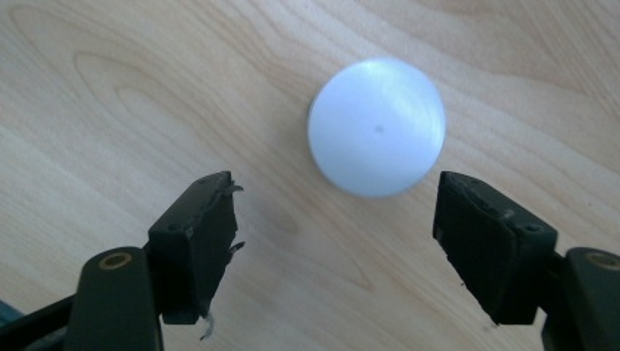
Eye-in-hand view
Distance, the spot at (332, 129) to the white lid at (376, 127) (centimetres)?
1.3

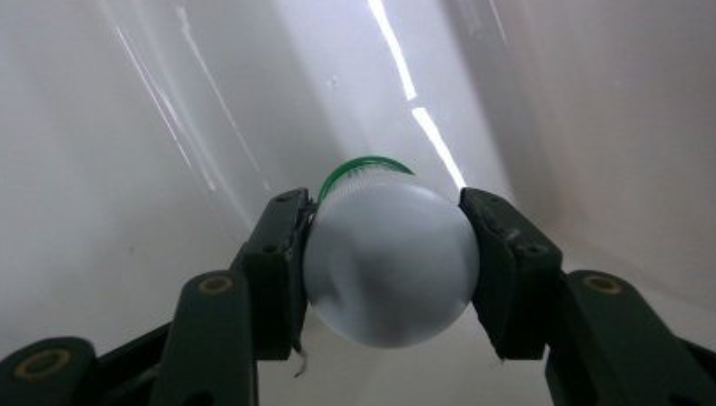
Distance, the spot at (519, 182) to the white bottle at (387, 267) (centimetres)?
11.7

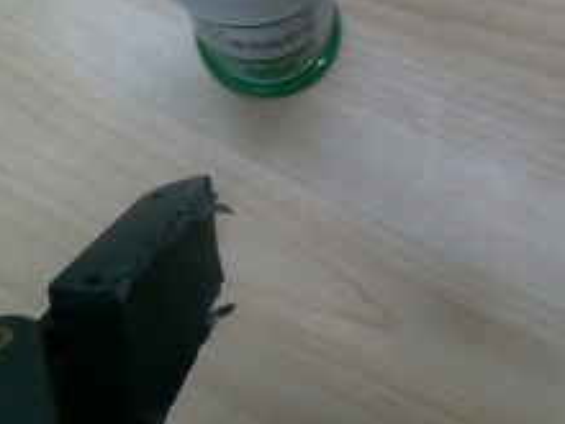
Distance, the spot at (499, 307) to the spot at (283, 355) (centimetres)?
5.4

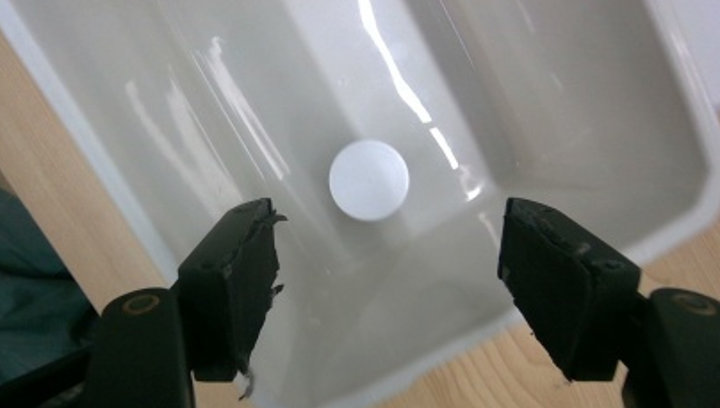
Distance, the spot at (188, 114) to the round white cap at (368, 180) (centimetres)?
11.6

